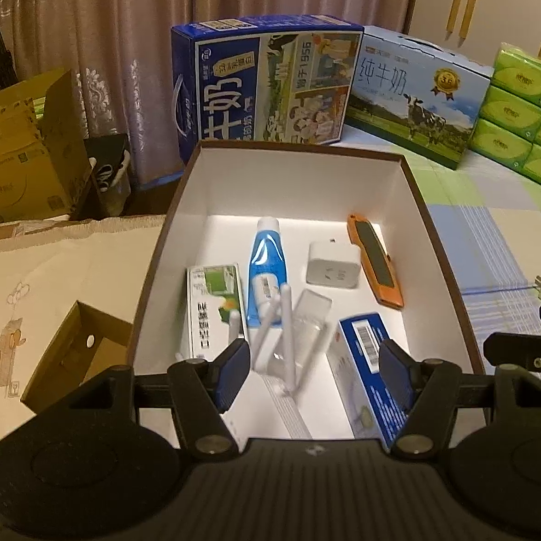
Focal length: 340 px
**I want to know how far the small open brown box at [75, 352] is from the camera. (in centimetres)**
around 48.4 centimetres

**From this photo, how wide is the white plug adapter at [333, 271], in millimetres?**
around 58 millimetres

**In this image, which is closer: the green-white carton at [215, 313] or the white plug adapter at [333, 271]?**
the green-white carton

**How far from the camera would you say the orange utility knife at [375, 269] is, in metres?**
around 0.398 metres

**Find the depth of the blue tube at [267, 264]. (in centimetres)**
around 38.3 centimetres

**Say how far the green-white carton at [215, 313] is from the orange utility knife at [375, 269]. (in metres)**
around 0.189 metres

